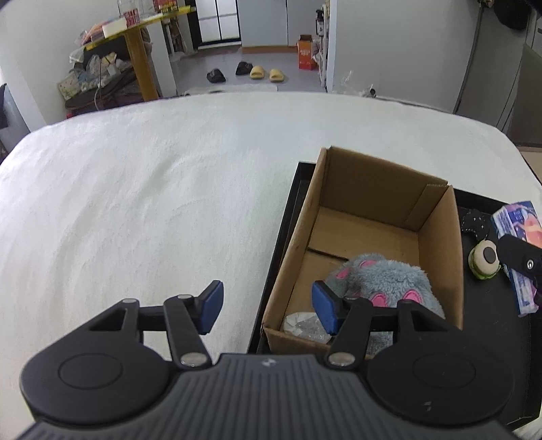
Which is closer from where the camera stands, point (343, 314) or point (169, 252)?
point (343, 314)

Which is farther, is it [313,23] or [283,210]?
[313,23]

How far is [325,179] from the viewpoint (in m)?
0.27

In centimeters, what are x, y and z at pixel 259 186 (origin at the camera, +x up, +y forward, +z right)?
(5.8, 36.2, -1.3)

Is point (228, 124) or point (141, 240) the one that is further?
point (228, 124)

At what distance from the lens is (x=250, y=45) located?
6.667 feet

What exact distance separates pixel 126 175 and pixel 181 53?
2.77m

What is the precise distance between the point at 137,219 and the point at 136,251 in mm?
59

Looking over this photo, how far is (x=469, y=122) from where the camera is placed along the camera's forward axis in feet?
1.53

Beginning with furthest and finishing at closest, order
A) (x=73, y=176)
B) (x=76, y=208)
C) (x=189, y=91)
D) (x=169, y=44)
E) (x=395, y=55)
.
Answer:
1. (x=169, y=44)
2. (x=189, y=91)
3. (x=395, y=55)
4. (x=73, y=176)
5. (x=76, y=208)

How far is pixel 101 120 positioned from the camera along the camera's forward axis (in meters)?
0.57

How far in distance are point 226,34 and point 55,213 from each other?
287.4 centimetres

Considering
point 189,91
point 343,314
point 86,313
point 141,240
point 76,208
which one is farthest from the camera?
point 189,91

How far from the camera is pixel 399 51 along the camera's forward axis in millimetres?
1022

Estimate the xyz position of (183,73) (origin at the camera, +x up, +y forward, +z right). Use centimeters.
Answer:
(137.7, 188.5, -75.9)

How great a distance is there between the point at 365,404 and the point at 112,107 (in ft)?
4.62

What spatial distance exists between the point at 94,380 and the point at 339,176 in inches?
10.36

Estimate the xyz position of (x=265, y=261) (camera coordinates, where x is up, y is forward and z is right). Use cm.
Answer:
(-4.0, 28.6, -0.3)

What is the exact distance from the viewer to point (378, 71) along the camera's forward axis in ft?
3.77

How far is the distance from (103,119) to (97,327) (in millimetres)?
738

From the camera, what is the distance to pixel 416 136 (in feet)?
1.41

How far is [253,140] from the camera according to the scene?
43.4cm

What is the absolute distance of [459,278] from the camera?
0.523 ft
